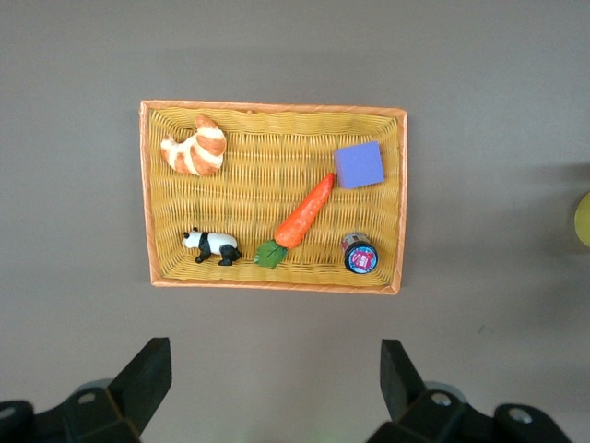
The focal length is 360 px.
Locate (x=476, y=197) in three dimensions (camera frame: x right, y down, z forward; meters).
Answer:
(0.302, -0.048, 0.603)

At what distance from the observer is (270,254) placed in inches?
22.72

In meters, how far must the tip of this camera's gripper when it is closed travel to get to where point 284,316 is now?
0.480

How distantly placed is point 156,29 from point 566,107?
2.215 feet

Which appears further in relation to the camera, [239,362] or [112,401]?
[239,362]

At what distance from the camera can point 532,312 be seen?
2.080 feet

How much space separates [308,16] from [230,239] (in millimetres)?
376

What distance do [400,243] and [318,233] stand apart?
0.447 feet

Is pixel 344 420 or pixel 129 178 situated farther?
pixel 344 420

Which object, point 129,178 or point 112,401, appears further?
point 129,178

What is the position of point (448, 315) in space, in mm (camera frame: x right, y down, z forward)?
(269, 160, 635)

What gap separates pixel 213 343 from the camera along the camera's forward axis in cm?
64.2

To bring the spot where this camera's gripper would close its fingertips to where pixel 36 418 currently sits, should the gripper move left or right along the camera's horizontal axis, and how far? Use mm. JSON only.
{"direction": "left", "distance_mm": 66}

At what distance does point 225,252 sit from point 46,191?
32.5cm

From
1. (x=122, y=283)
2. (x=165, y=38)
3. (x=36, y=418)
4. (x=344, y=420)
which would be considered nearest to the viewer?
(x=36, y=418)

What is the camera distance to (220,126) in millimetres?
569

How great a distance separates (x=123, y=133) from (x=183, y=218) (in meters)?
0.170

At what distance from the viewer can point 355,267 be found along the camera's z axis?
526 mm

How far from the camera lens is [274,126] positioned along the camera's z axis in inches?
22.19

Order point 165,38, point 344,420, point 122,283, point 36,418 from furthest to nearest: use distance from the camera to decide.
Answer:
1. point 344,420
2. point 122,283
3. point 165,38
4. point 36,418

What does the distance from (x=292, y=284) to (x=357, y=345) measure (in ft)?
0.613

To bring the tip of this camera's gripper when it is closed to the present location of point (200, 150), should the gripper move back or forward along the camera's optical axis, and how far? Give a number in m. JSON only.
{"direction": "forward", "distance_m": 0.377}

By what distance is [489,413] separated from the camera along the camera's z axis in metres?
0.659

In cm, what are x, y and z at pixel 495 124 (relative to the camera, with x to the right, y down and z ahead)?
(32.5, -16.7, 58.4)

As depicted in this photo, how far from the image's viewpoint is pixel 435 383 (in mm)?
643

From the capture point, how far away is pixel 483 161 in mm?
593

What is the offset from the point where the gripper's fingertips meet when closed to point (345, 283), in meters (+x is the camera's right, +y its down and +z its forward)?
(0.086, 0.031, 0.405)
